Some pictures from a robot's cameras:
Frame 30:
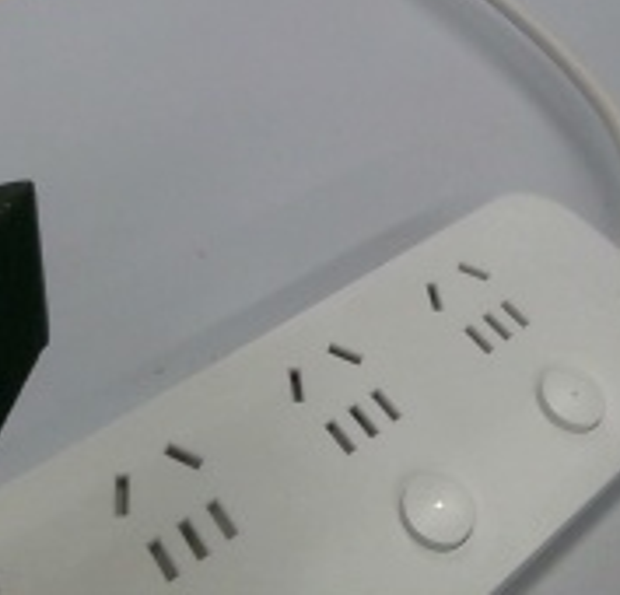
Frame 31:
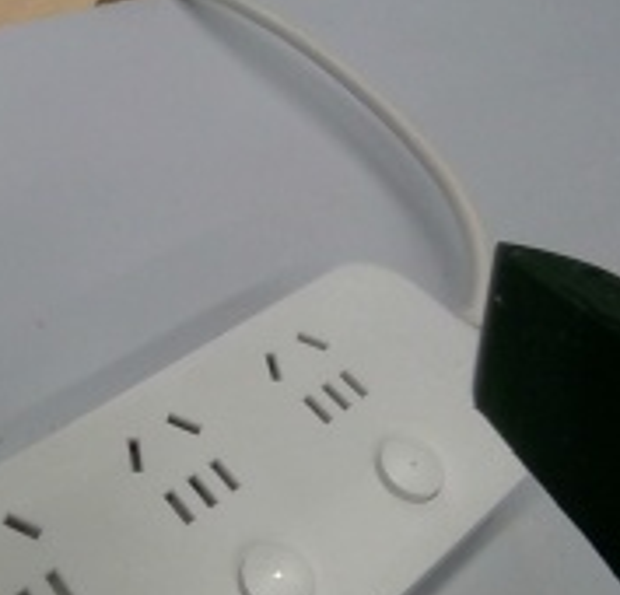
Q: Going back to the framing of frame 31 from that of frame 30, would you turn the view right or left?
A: right
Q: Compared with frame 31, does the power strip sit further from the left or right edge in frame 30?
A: left
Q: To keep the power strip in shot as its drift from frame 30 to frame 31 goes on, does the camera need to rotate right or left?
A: left
